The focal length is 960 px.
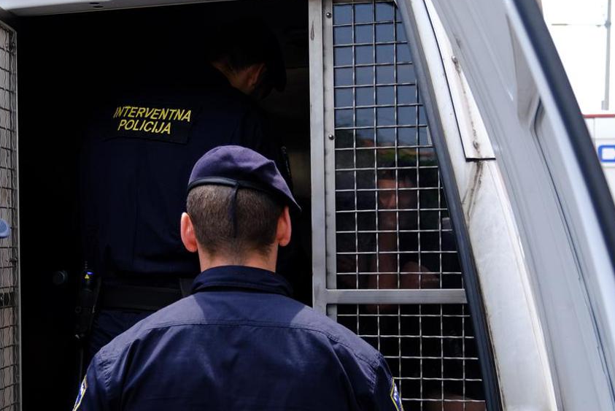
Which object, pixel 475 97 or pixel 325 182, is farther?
pixel 325 182

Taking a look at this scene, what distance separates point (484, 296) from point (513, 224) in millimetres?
175

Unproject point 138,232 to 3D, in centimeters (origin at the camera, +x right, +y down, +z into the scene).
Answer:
(-56, 9, 314)

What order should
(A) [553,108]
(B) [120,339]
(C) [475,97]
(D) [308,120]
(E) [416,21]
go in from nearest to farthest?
(A) [553,108], (C) [475,97], (B) [120,339], (E) [416,21], (D) [308,120]

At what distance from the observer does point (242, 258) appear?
80.6 inches

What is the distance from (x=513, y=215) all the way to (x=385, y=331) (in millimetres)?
843

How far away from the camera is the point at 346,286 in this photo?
2.73 m

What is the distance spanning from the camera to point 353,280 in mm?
2718

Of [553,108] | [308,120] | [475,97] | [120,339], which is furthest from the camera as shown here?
[308,120]

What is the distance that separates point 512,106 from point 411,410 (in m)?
1.36

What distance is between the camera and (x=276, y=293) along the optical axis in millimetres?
2044

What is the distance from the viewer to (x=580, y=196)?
129cm

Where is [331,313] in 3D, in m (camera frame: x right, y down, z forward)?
(0.07, 0.30, 2.70)

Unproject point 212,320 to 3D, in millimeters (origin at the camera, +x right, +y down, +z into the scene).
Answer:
(-193, 234, 1937)

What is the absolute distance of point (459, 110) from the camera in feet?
7.62

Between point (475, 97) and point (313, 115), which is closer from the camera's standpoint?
point (475, 97)

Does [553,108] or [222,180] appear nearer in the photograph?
[553,108]

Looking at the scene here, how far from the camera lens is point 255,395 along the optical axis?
1.88 meters

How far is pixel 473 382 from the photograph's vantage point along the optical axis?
8.61 ft

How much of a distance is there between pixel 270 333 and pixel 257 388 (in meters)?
0.11

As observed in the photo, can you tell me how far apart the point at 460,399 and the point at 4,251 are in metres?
1.38

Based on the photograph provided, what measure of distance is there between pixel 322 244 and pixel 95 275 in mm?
920

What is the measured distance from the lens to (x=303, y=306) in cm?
203
